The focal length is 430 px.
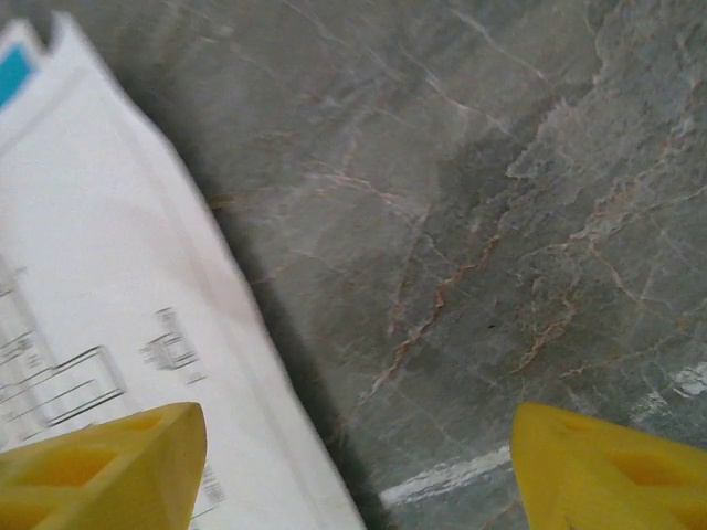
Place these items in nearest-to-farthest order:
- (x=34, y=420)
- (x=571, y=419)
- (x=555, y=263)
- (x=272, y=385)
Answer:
(x=571, y=419) < (x=555, y=263) < (x=272, y=385) < (x=34, y=420)

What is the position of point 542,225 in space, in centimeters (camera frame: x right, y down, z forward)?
(4.4, -0.8, 10.2)

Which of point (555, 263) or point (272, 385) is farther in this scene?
point (272, 385)

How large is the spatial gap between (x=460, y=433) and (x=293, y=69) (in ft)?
0.350

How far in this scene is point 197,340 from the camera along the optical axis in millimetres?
133

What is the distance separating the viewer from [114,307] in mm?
139

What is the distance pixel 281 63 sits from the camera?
4.46 inches

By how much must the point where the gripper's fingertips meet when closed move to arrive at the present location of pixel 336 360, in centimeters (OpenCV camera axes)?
(-0.7, -0.7, 3.0)

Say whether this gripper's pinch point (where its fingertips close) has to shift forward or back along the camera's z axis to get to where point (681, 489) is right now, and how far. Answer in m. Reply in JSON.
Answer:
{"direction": "back", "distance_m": 0.035}

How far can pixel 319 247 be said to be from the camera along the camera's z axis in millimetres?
119

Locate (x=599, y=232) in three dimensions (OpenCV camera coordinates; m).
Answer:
(0.055, -0.007, 0.098)

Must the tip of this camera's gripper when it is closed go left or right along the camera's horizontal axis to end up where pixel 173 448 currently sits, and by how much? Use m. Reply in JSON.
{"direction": "left", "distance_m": 0.035}

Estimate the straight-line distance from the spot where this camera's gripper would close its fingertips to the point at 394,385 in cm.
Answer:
2.8

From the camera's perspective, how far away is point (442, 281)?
11.1cm

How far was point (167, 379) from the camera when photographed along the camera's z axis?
138mm

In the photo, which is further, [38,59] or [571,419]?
[38,59]

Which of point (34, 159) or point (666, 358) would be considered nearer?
point (666, 358)

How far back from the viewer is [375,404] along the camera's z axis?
0.400 ft

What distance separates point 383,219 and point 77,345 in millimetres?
115

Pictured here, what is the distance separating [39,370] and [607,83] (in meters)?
0.196

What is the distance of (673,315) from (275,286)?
0.099m

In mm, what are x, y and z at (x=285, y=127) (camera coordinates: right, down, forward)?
(-19, -36, 116)

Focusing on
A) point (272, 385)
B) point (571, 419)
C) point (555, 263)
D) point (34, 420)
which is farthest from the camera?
point (34, 420)

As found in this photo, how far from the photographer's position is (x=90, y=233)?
0.138 metres

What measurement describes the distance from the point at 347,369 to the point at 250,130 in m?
0.072

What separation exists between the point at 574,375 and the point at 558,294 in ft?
0.069

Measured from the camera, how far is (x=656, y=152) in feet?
0.305
